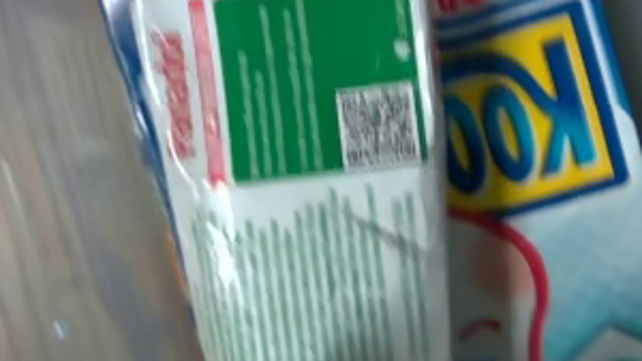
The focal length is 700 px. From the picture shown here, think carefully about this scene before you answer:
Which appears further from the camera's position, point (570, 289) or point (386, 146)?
point (570, 289)

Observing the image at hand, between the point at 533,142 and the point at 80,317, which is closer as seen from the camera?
the point at 533,142

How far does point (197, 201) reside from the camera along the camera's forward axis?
0.126 meters

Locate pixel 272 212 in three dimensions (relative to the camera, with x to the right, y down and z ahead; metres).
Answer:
(-0.008, 0.006, 0.123)

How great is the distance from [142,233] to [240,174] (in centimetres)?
7.5

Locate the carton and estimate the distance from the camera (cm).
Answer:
[561,112], 14.0 cm

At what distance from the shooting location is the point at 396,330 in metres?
0.120

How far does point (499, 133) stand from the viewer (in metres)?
0.142

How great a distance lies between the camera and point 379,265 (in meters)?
0.120

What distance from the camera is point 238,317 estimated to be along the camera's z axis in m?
0.126

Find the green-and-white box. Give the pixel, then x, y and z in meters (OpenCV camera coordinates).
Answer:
[315, 261], at (-0.001, 0.014, 0.122)

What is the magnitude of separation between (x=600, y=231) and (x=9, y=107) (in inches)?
6.00

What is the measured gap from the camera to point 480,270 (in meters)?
0.146

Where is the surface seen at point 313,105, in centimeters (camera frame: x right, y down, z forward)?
(-0.1, -1.3, 12.1)

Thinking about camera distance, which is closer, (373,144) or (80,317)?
(373,144)

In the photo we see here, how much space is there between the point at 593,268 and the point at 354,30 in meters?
0.072

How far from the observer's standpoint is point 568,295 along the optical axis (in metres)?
0.143

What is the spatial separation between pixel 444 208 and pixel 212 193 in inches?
1.61

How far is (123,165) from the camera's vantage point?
0.188m
